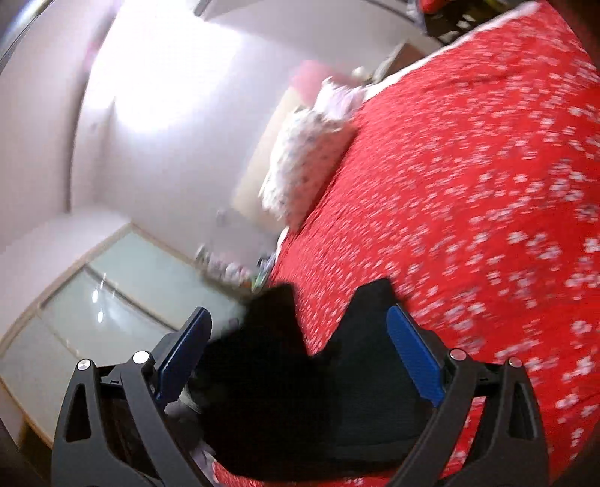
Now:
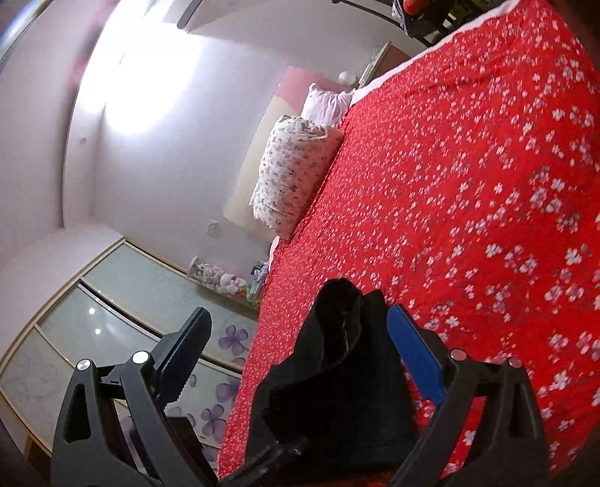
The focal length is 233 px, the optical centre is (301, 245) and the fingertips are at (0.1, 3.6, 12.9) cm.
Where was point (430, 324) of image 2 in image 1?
[453, 312]
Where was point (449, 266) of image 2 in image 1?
[472, 253]
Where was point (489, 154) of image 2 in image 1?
[510, 146]
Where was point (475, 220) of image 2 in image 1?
[498, 209]
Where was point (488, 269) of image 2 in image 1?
[512, 256]
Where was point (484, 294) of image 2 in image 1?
[509, 280]
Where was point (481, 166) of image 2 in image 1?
[502, 157]
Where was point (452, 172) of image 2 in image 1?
[473, 163]
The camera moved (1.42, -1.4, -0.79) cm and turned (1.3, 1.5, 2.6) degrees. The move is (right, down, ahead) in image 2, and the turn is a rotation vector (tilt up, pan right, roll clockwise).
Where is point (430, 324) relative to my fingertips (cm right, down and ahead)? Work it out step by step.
Same point in image 1: (453, 312)
Lens distortion: too large to triangulate
Depth by eye ≈ 16.1 cm
Right of the camera ≈ 10.5 cm
Down from the camera ≈ 6.5 cm
Offset = (right, down, depth) − fingertips = (10.5, 6.5, 16.1) − (0.1, 3.6, 12.9) = (10.4, 2.9, 3.2) cm
Between the fingers? no
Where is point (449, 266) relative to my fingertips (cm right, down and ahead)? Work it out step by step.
Same point in image 1: (472, 253)
Lens distortion: too large to triangulate
Depth by eye ≈ 17.0 cm
Right of the camera ≈ 12.7 cm
Down from the camera ≈ 1.8 cm
Offset = (right, down, depth) − fingertips = (12.7, 1.8, 17.0) − (0.1, 3.6, 12.9) = (12.6, -1.8, 4.1) cm
Between the fingers? no
